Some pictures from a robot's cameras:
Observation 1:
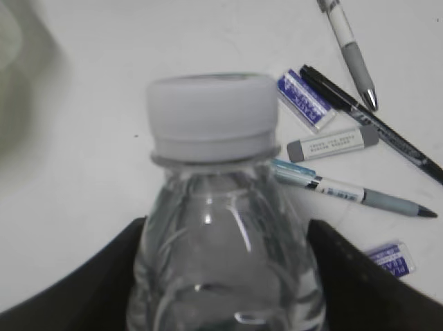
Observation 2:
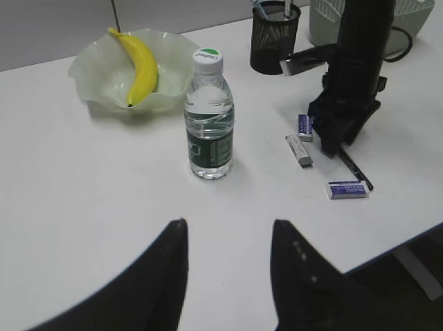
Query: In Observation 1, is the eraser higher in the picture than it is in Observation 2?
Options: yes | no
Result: yes
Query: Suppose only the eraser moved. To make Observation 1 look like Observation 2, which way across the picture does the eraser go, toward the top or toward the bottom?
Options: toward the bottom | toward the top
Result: toward the bottom
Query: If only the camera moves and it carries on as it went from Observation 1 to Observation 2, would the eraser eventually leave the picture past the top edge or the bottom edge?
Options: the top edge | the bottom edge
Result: the bottom edge
